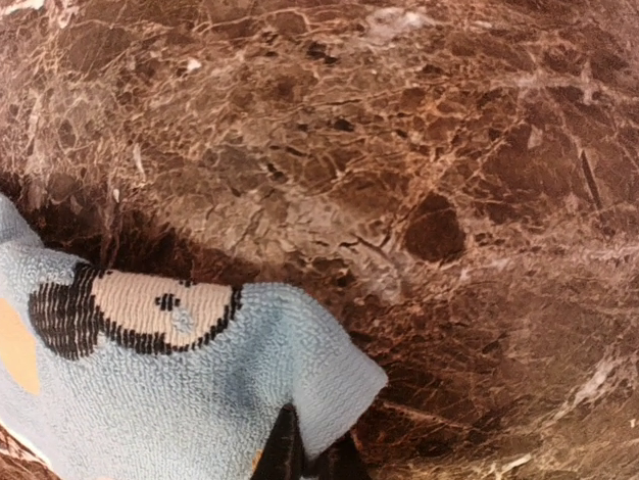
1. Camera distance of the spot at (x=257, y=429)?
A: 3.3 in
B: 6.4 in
A
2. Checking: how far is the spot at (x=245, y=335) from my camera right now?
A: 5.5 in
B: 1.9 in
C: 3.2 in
C
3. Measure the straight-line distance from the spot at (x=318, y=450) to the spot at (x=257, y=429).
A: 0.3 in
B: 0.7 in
B
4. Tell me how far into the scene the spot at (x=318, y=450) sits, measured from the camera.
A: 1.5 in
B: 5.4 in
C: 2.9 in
C
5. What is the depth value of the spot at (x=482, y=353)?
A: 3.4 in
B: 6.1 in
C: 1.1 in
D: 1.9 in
A
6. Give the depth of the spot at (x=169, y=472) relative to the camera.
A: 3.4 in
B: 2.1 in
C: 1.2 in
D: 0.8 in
A
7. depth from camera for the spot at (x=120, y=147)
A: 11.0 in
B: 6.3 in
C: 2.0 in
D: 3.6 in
D
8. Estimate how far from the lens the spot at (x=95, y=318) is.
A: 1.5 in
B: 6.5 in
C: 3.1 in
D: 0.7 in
C
